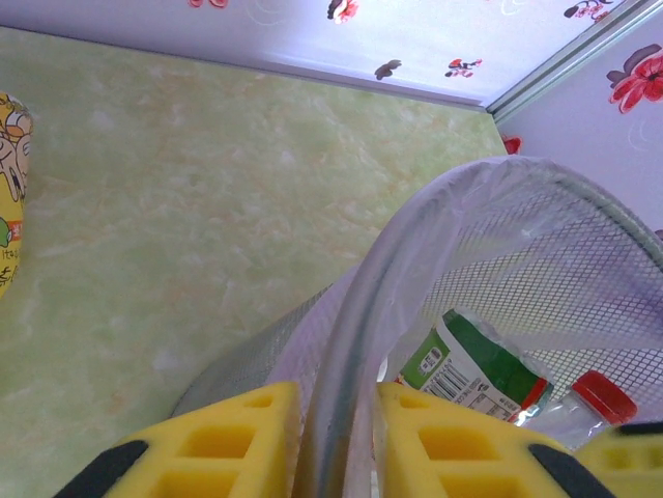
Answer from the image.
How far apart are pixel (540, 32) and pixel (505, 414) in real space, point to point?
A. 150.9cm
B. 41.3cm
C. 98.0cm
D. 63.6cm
D
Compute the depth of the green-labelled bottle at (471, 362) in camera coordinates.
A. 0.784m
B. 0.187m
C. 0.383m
B
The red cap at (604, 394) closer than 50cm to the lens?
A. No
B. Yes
B
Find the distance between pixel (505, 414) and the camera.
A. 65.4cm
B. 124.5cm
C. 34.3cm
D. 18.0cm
D
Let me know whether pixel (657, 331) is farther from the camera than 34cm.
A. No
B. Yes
A
